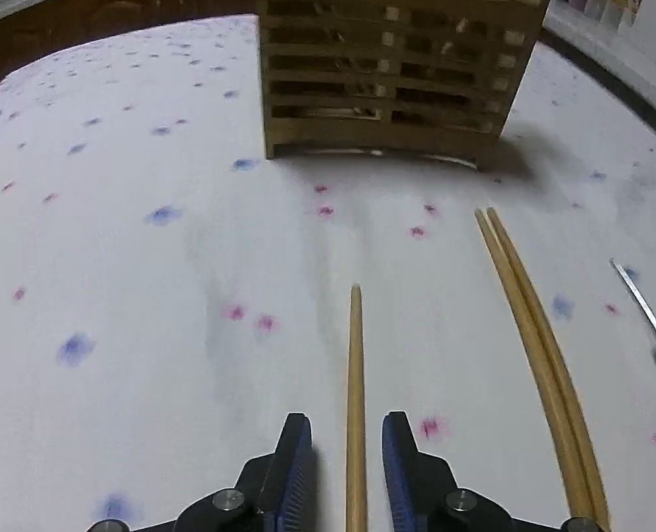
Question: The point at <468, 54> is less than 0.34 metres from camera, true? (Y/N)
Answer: Y

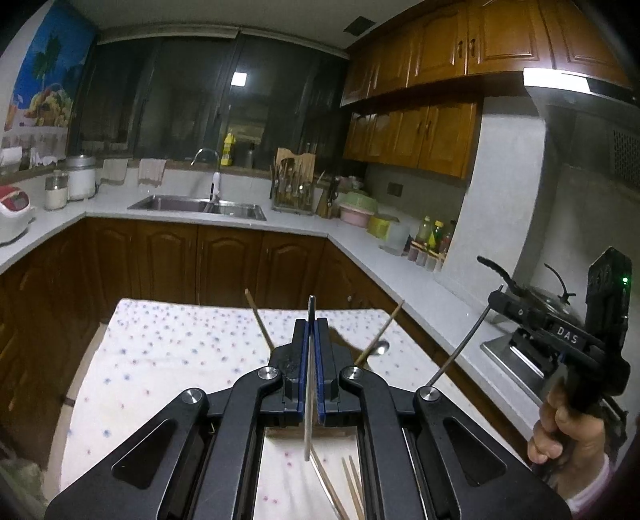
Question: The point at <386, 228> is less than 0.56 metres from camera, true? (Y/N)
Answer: N

